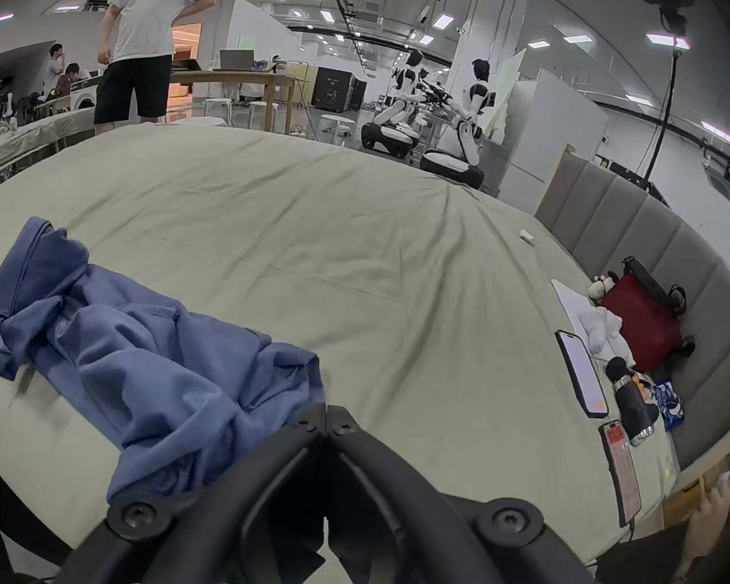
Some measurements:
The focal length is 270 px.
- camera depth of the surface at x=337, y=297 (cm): 30.0
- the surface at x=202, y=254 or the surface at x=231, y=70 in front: surface at x=202, y=254
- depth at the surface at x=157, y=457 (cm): 7.5
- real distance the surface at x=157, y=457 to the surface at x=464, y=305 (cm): 36.5
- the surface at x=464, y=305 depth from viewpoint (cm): 35.9
